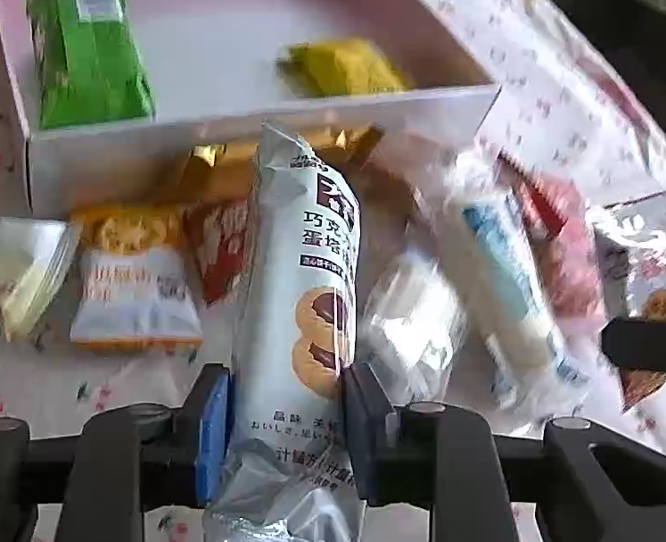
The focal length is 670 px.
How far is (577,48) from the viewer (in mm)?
518

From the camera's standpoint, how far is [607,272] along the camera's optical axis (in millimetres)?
225

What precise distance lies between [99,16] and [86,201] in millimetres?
94

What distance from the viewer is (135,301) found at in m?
0.246

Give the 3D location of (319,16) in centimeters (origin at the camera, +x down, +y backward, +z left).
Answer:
(-17.1, -42.6, 0.8)

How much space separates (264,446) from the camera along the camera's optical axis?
12.9cm

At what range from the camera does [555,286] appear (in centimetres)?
30.7

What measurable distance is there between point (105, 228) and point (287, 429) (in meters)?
0.163

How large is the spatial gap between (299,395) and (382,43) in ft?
1.110

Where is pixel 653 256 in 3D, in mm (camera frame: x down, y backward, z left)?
(-4, -226, -119)

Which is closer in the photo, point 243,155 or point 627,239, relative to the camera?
point 627,239

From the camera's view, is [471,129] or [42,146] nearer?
[42,146]

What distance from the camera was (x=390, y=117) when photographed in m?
0.323

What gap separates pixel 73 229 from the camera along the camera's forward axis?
0.253m

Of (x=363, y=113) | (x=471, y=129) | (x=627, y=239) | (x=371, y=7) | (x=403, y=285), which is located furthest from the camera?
(x=371, y=7)

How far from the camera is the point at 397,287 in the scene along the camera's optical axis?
262mm

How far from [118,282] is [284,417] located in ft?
0.452

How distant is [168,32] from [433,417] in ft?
1.084

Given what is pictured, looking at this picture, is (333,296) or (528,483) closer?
(528,483)

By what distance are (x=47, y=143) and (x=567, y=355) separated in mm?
227

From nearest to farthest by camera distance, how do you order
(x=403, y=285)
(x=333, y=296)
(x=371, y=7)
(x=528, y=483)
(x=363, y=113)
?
(x=528, y=483) → (x=333, y=296) → (x=403, y=285) → (x=363, y=113) → (x=371, y=7)

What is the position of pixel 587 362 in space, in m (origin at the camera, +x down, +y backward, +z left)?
(0.046, -0.308, -0.125)

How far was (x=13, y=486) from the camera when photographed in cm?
8.0
